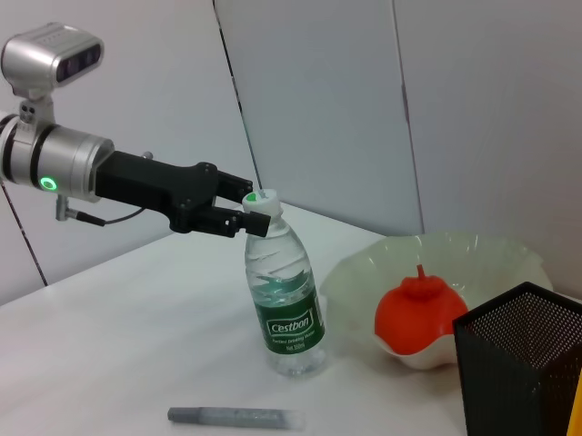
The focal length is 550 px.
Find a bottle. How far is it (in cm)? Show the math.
Position in the image: (284, 304)
Edges: (260, 191), (301, 371)
Span in pixels = √((301 − 260)² + (371 − 191)²) = 185 px
Actual span ≈ 16.8 cm
Depth = focal length × actual span ÷ span in pixels = 550 × 16.8 ÷ 185 = 49.9 cm
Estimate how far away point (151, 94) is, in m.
0.907
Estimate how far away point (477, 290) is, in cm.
59.2
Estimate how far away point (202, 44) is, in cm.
93.5
